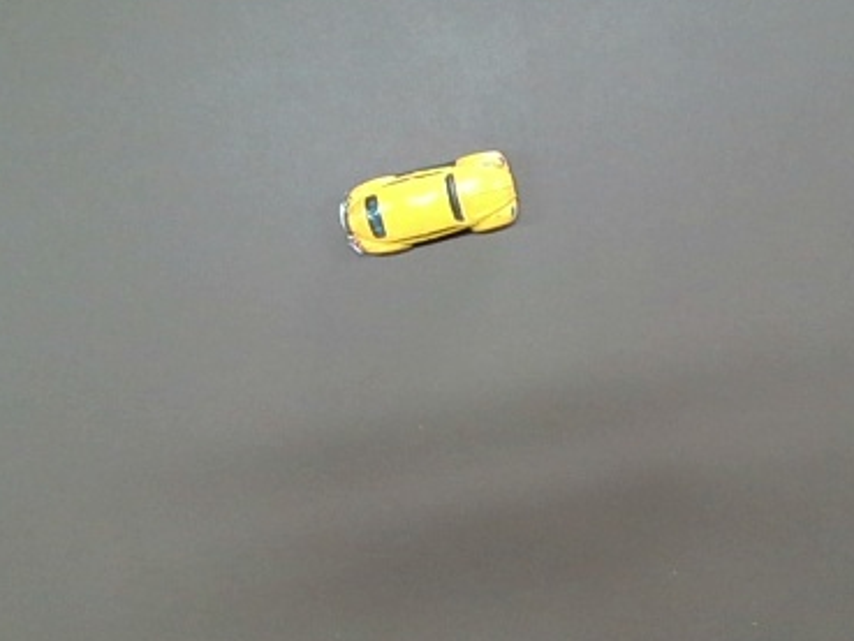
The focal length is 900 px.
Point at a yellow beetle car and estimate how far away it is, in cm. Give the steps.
Pixel: (392, 214)
Endpoints: (344, 226), (515, 183)
Apparent span = sqrt((515 - 344)**2 + (226 - 183)**2) = 176 px
Actual span ~ 11.0 cm
Depth = focal length * actual span / apparent span = 900 * 11.0 / 176 = 56.2 cm
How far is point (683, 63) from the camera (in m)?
0.56
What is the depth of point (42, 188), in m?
0.57
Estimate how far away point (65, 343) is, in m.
0.58
